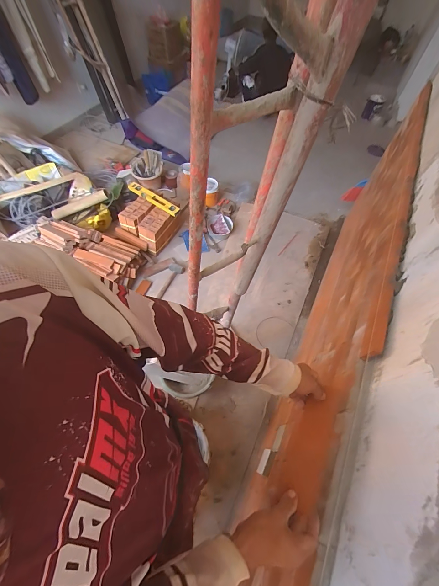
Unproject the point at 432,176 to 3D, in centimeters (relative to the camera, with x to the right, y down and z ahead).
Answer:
(63.4, -34.5, 77.4)

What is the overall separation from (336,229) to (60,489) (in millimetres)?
2057

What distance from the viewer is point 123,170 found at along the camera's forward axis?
6.695 ft

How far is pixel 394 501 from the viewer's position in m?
0.37

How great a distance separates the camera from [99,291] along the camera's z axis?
272 millimetres

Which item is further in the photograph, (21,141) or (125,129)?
(125,129)

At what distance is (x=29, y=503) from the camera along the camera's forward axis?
0.552 ft

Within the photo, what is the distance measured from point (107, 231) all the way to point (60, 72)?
122.6 centimetres

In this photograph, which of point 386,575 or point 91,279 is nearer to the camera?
point 91,279

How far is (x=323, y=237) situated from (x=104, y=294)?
1.94m

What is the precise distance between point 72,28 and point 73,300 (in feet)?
8.17

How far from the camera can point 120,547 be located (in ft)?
0.81

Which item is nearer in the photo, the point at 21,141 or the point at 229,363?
the point at 229,363

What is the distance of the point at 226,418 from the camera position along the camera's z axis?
52.21 inches

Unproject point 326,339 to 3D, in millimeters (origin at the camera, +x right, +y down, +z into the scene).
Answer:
(397, 174, 970)

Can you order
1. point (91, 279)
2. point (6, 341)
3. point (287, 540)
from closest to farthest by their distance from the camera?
1. point (6, 341)
2. point (91, 279)
3. point (287, 540)

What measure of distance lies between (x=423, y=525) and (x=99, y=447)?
384 mm

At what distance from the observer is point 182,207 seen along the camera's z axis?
2.04 m

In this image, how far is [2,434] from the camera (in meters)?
0.17

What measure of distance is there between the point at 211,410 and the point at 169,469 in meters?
1.04

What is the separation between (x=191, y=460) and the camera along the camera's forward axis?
1.573 ft

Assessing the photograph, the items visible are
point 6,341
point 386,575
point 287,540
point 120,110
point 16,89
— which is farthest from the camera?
point 120,110

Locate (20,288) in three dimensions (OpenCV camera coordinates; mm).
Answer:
(-155, -3, 203)
